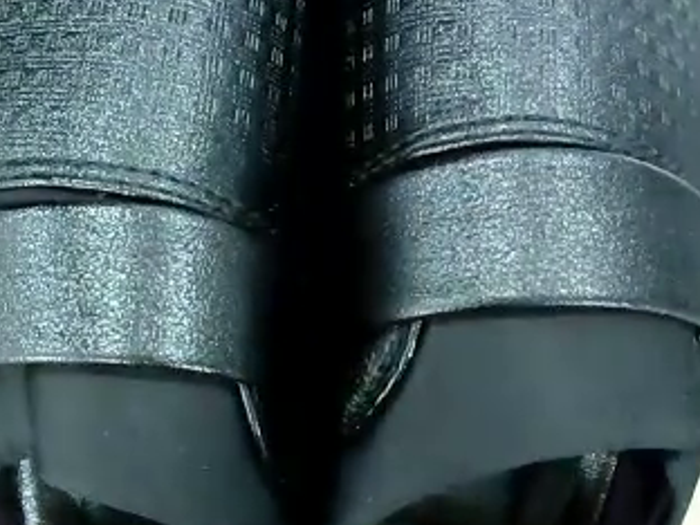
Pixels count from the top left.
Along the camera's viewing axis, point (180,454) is 0.10m out.
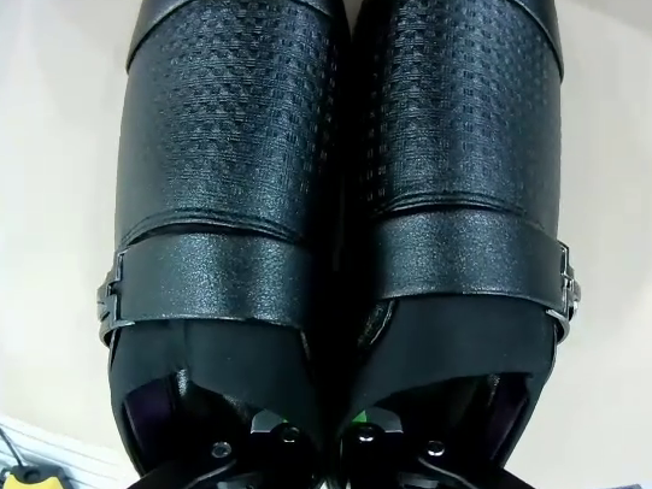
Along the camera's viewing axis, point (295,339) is 0.10m out.
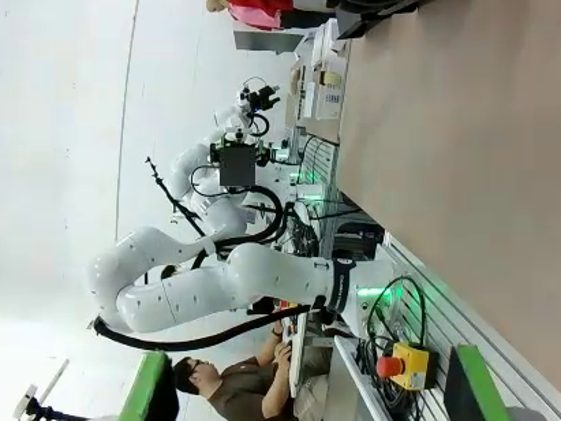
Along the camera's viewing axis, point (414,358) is 0.83m out.
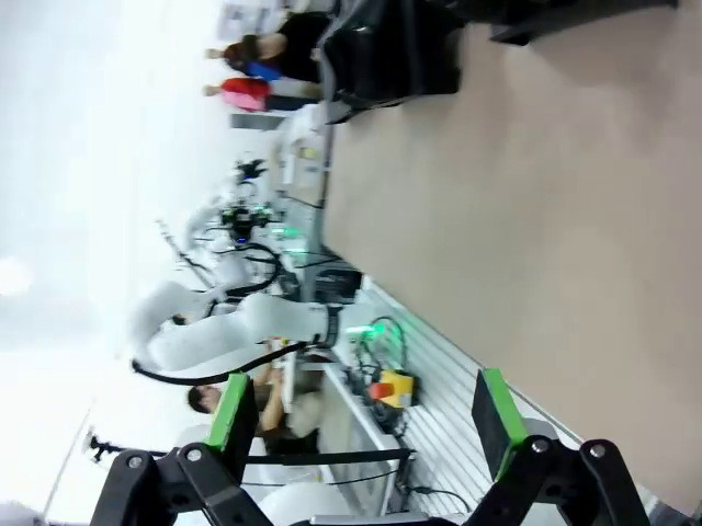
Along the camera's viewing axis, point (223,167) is 4.67m out.
